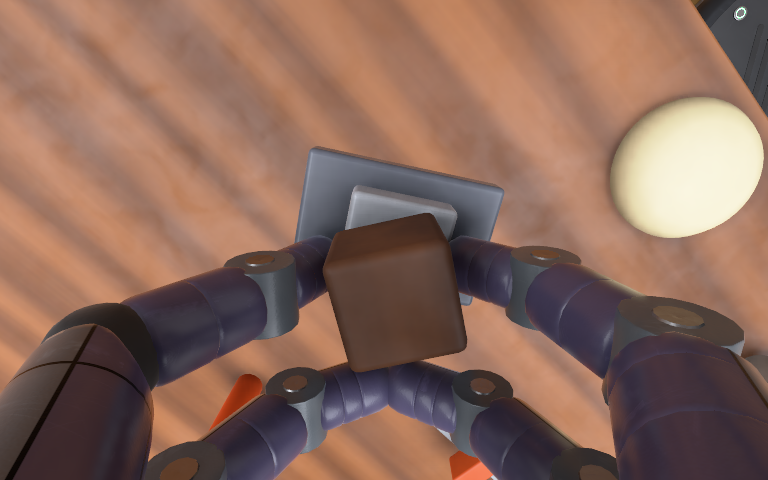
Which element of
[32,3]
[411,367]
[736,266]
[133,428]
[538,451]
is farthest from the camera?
[736,266]

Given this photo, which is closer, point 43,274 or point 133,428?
point 133,428

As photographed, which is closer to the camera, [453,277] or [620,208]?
[453,277]

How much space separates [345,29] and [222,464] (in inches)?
8.77

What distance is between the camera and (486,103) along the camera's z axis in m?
0.249

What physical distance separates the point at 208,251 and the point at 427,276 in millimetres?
218

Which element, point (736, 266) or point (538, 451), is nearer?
point (538, 451)

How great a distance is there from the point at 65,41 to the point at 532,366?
36.7 cm

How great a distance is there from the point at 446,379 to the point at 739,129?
230mm

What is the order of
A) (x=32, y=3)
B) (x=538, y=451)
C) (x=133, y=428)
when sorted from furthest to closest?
(x=32, y=3), (x=538, y=451), (x=133, y=428)

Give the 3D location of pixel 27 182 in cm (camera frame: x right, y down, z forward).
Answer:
(-23.1, -3.7, 26.8)

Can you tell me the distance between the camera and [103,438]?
5.6 cm

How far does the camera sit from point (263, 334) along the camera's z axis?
11.2cm

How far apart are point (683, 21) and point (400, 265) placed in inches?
9.66

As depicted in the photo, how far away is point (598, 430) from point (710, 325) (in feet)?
0.965

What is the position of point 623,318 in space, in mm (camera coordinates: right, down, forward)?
(48, 16, 82)

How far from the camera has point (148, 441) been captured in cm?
6.6

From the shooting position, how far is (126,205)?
0.893 feet

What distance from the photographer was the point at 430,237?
4.24 inches

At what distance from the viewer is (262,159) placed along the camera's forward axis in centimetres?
26.1

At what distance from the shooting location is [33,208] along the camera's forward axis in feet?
0.898

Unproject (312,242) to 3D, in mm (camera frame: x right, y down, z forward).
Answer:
(-23, 1, 133)

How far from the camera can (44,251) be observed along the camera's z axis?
28.3 cm
